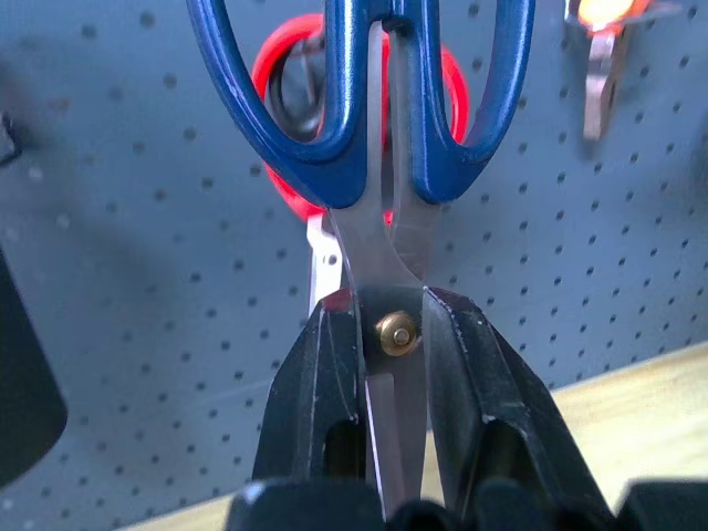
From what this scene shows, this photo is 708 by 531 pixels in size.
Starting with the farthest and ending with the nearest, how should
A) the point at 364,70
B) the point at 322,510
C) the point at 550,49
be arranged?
the point at 550,49
the point at 364,70
the point at 322,510

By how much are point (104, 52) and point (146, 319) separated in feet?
0.47

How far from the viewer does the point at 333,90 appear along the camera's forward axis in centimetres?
9.1

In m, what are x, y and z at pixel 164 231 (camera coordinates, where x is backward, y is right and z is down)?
(-0.235, -0.102, -0.019)

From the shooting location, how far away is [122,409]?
11.25 inches

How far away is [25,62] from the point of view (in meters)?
0.19

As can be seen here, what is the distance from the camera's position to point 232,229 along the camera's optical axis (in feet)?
0.79

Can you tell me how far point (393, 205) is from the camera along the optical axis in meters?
0.10

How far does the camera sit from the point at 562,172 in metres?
0.28

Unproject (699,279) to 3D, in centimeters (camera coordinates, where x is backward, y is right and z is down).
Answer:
(-35.3, 28.4, 1.0)

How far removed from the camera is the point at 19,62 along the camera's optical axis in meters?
0.19

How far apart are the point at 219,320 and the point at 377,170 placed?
0.20 meters

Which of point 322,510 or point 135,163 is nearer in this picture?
point 322,510

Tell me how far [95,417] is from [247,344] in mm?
113

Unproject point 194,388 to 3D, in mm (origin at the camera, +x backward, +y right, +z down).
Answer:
(-290, -106, 81)

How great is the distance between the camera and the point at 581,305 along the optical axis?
33.6 cm

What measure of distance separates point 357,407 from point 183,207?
0.20 metres

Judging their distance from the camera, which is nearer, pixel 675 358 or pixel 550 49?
pixel 550 49

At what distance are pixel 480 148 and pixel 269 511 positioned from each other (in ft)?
0.29

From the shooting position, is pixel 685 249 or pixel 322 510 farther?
pixel 685 249

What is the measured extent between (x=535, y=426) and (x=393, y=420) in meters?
0.05

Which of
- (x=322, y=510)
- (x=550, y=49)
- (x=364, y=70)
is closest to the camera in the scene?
(x=322, y=510)

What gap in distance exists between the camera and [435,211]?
107mm
